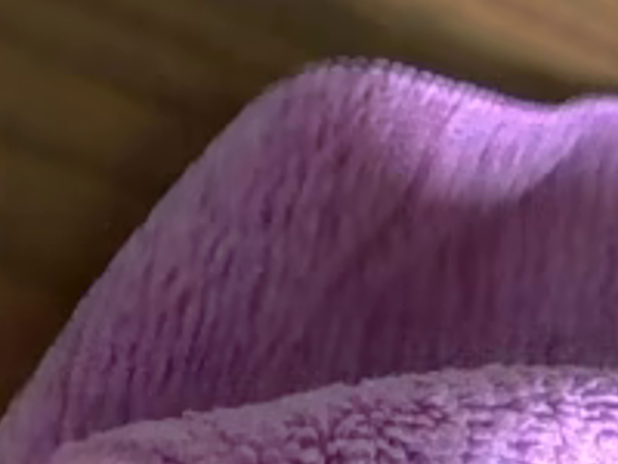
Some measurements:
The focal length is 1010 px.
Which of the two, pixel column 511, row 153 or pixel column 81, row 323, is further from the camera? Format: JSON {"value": "pixel column 511, row 153"}
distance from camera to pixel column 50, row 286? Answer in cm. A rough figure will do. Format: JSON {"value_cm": 15}
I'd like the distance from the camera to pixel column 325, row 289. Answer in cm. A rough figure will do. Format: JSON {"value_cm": 17}
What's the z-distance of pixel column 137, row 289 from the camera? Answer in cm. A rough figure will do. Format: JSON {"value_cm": 16}
